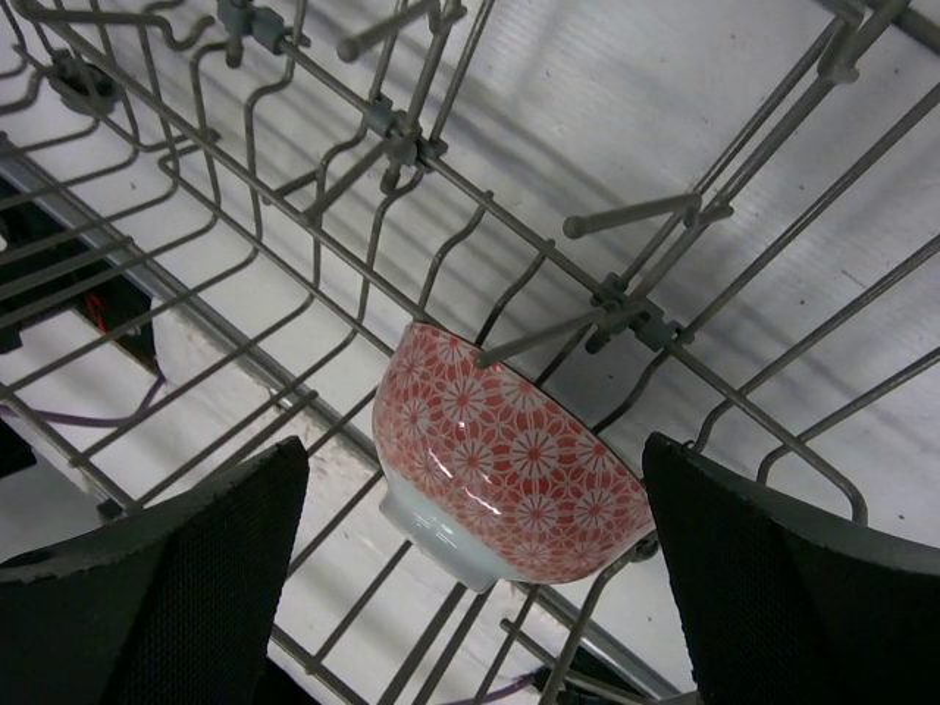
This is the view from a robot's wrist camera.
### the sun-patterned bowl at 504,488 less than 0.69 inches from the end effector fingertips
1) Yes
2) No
2

